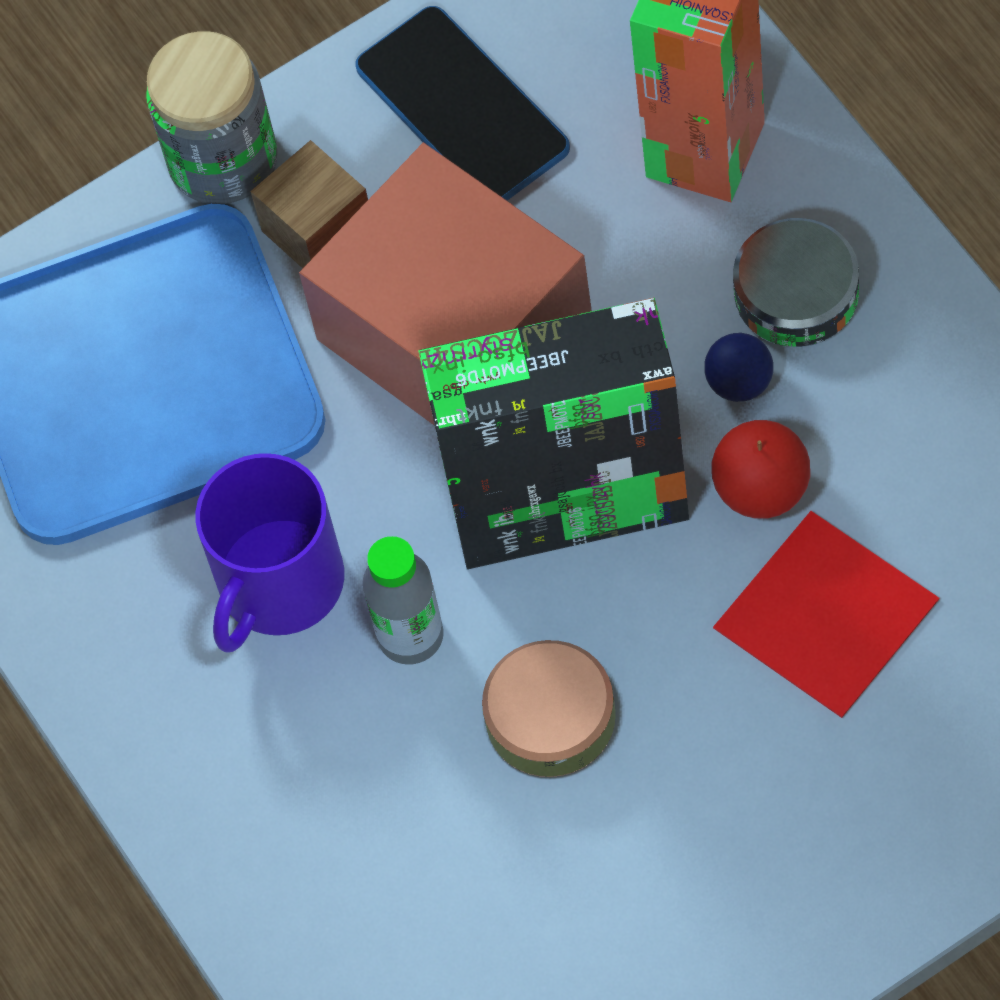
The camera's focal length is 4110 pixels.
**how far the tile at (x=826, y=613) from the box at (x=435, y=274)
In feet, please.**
Around 1.1 ft

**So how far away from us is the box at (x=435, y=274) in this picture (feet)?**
Around 8.9 ft

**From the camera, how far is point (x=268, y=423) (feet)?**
Around 9.2 ft

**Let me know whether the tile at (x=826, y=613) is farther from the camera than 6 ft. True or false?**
True

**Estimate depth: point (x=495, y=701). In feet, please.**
Around 8.7 ft

